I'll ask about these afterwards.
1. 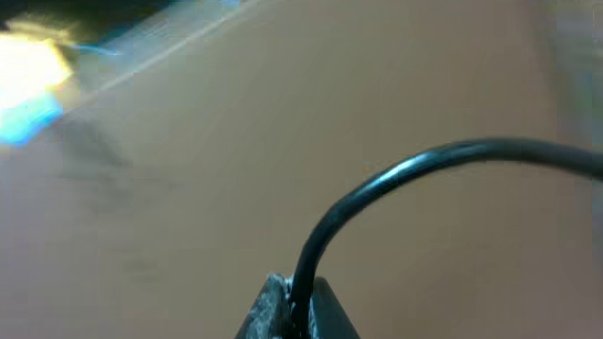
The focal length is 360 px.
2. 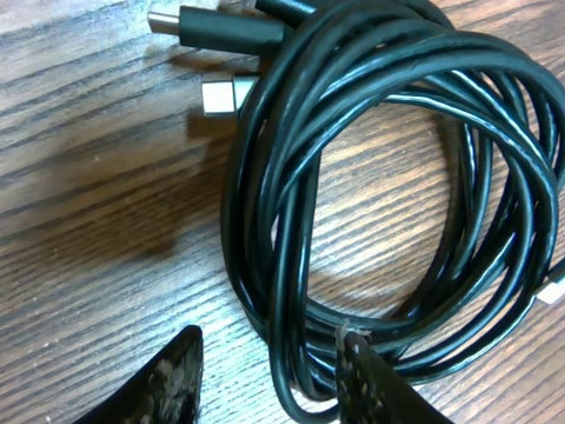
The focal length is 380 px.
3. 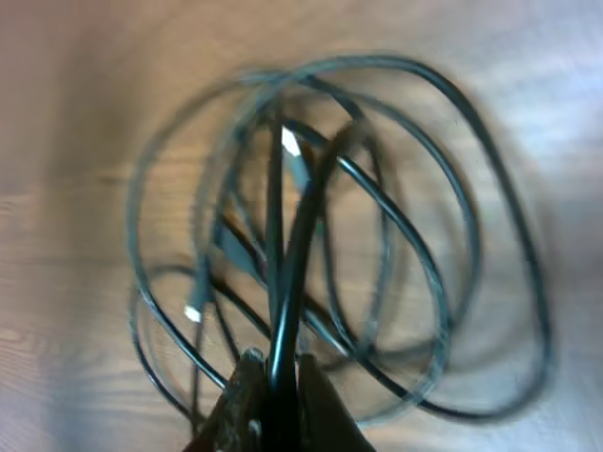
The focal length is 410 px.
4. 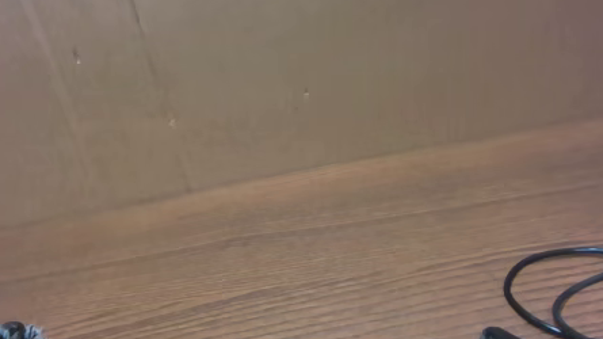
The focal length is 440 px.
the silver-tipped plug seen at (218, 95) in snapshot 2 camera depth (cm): 8.9
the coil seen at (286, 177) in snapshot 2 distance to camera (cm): 8.6
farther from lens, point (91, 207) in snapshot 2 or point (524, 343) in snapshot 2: point (524, 343) in snapshot 2
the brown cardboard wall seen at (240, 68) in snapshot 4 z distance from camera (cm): 59.4
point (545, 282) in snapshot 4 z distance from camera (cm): 35.5
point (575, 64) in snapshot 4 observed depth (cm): 60.5
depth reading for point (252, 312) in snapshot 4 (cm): 38.1
